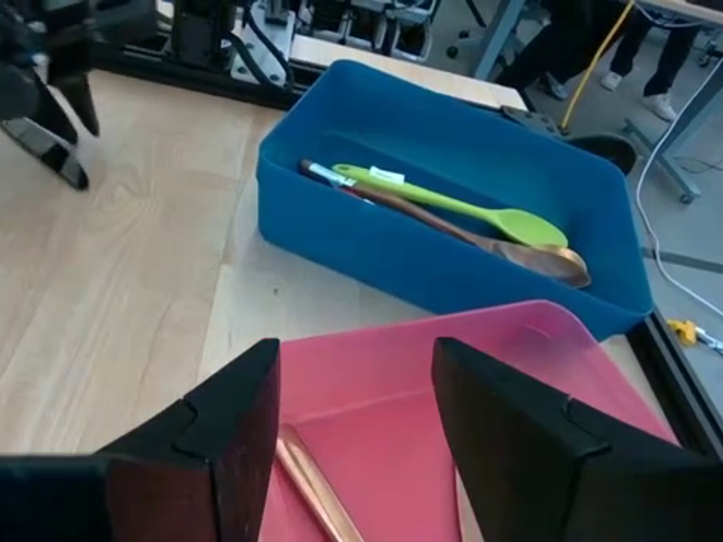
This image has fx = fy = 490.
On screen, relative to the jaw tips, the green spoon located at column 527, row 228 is higher.
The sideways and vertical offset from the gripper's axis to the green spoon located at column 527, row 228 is 17 centimetres to the right and 5 centimetres down.
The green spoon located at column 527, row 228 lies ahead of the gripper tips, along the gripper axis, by 29 centimetres.
